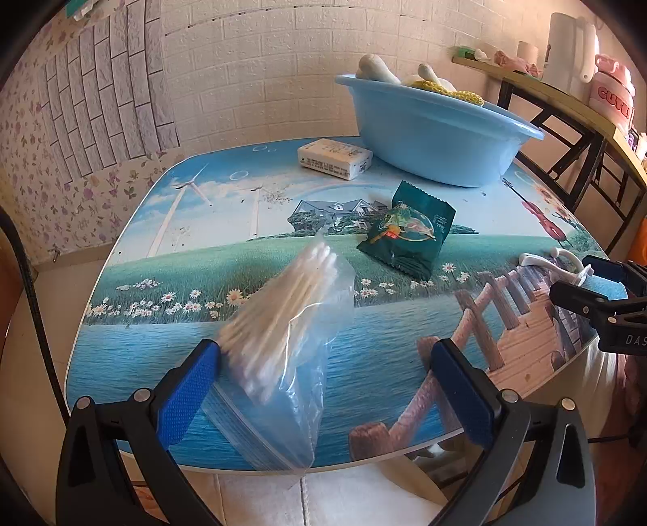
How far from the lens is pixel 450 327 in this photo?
12.1 cm

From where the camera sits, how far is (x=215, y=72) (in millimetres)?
483

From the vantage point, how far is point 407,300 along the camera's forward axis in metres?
0.134

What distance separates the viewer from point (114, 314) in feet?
0.406

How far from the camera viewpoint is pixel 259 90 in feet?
1.825

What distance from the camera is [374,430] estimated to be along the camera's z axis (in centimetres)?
8.8

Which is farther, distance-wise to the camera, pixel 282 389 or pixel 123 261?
pixel 123 261

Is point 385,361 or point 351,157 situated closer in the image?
point 385,361

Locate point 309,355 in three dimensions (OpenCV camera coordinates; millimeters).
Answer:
(-7, 37, 103)

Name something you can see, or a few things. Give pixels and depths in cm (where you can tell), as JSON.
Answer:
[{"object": "white boxed bar", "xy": [335, 158], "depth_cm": 21.4}, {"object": "dark green snack packet", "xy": [409, 234], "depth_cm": 15.6}, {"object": "black-framed shelf", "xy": [566, 105]}, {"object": "basin", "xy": [437, 137], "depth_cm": 17.8}]

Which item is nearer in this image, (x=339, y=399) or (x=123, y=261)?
(x=339, y=399)

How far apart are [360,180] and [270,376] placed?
0.194m

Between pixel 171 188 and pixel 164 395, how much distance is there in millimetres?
251

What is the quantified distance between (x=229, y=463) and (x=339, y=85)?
80.0 cm

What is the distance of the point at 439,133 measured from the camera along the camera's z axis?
17.4cm

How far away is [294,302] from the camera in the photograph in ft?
0.350

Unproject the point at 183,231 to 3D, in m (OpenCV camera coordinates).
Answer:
(-0.117, -0.032, 0.179)

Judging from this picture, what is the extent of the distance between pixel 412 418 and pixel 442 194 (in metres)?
0.202
